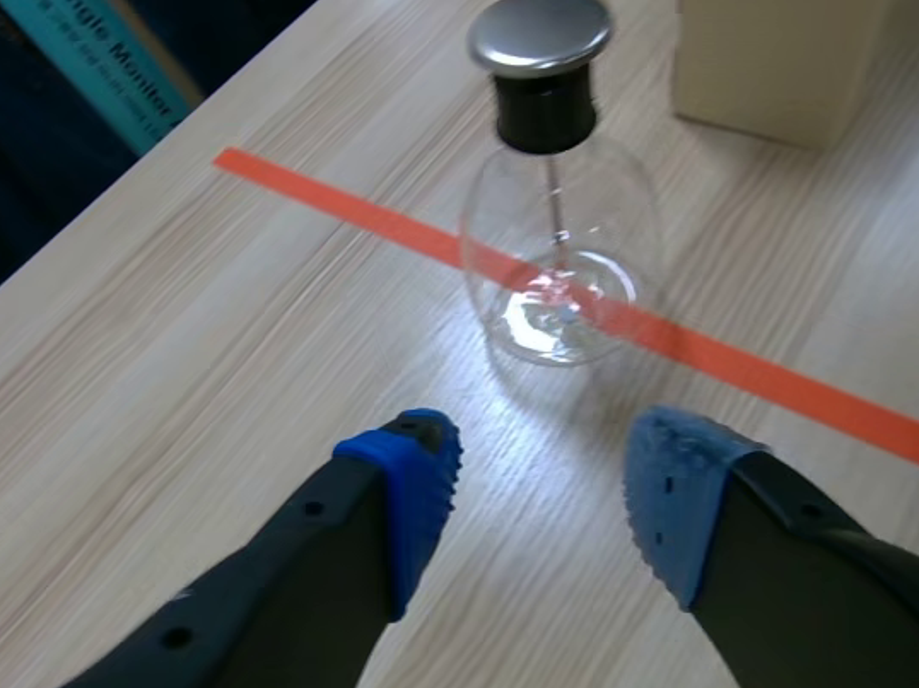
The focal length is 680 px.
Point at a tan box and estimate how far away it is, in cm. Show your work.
Position in the image: (774, 58)
Opposite edges: (675, 67), (866, 67)
Apparent size = 866 - 675 = 191 px
Actual size ≈ 9.9 cm
Depth = focal length × actual size / apparent size = 680 × 9.9 / 191 = 35.2 cm
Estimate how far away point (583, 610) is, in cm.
28.0
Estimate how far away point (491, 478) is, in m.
0.32
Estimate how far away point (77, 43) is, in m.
0.50
